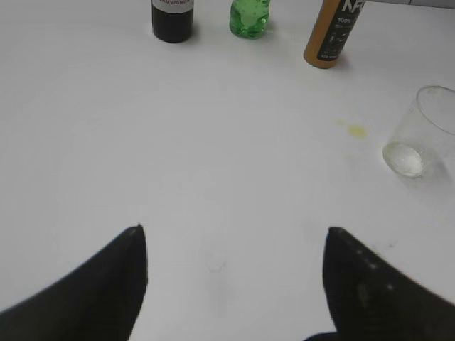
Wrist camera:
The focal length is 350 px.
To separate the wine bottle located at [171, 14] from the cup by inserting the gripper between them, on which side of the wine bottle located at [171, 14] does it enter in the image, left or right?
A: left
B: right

B

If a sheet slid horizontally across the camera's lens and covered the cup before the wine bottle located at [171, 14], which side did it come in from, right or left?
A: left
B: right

B

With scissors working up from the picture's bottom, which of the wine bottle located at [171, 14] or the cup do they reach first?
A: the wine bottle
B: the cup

B

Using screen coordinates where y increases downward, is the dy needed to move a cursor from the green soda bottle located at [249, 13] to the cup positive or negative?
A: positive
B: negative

A

